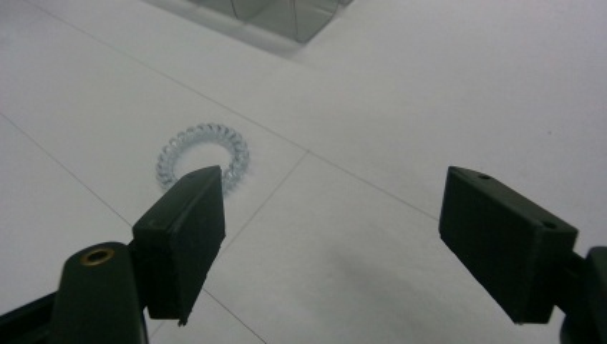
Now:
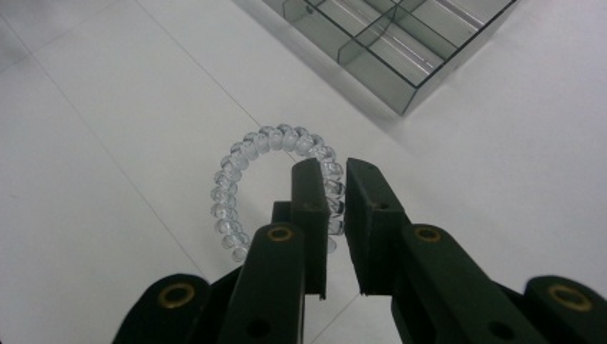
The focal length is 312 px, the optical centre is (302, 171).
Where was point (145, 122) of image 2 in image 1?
[60, 96]
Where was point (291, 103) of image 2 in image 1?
[199, 56]
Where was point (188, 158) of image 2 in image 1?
[100, 114]
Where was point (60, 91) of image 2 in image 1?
out of view
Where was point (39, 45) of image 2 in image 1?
out of view
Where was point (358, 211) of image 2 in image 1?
on the gripper
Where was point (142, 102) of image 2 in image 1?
[58, 82]
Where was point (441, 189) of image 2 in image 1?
[348, 88]
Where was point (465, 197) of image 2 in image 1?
[372, 89]
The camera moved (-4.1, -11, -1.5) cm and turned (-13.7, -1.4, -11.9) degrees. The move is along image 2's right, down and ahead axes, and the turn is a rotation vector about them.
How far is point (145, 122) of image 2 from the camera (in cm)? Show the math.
In image 1: (60, 96)
Lens distortion: small
With the camera's turn undone = (60, 96) rotated by (13.7, 1.4, 11.9) degrees = (76, -41)
Shift in y = -41 - 122 = -163 px
Pixels from centre = -41 - 171 = -212 px
Depth = (focal length · move down - pixels from centre · move ahead) / shift = (312 · (-11) - (-212) · (-1.5)) / (-163) = (-3432 - 318) / (-163) = -3750 / (-163) = 23.0 cm
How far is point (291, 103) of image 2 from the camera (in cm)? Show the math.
In image 1: (199, 56)
Lens distortion: small
With the camera's turn undone = (199, 56) rotated by (13.7, 1.4, 11.9) degrees = (231, -59)
Shift in y = -59 - 103 = -162 px
Pixels from centre = -59 - 171 = -230 px
Depth = (focal length · move down - pixels from centre · move ahead) / shift = (312 · (-11) - (-230) · (-1.5)) / (-162) = (-3432 - 345) / (-162) = -3777 / (-162) = 23.3 cm
